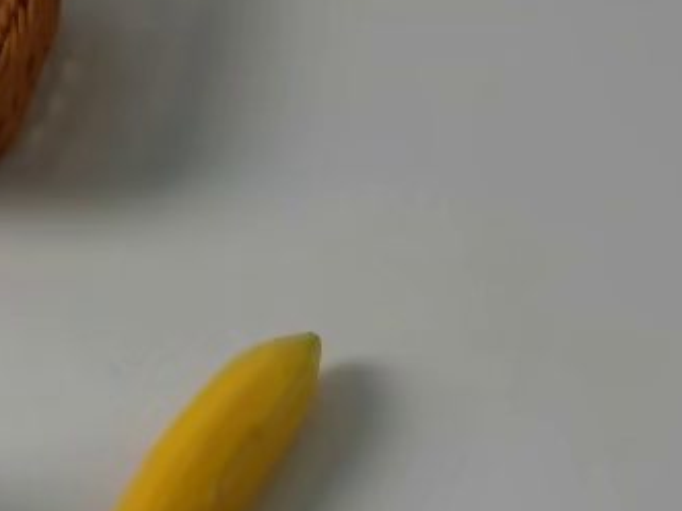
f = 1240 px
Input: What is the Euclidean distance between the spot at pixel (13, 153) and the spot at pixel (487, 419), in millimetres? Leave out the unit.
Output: 252
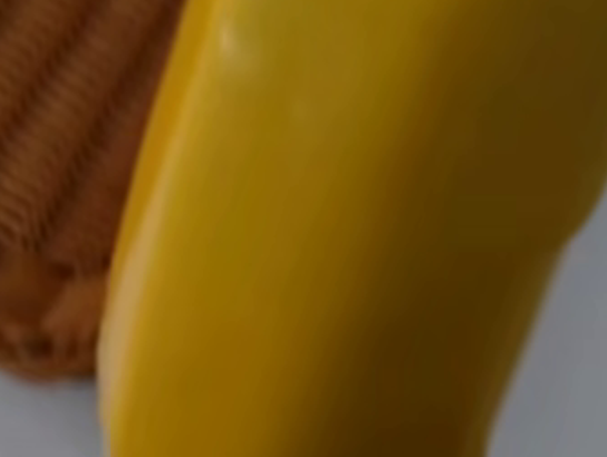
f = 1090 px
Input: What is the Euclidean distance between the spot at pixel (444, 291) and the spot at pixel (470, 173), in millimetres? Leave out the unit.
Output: 8
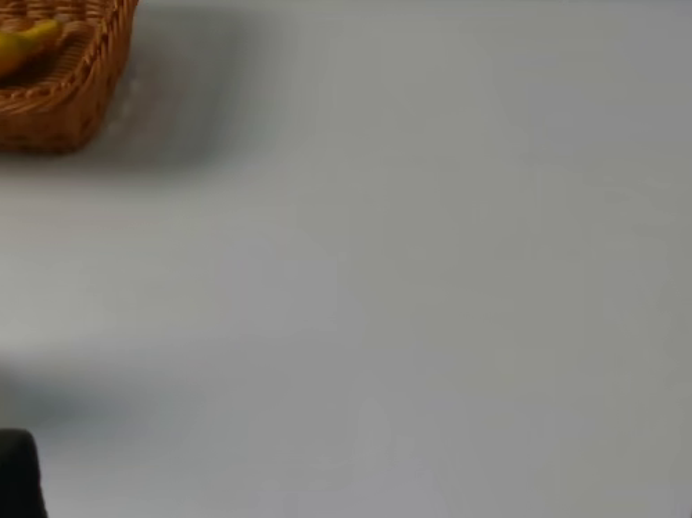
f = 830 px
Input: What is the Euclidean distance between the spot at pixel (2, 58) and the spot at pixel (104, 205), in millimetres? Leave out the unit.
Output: 129
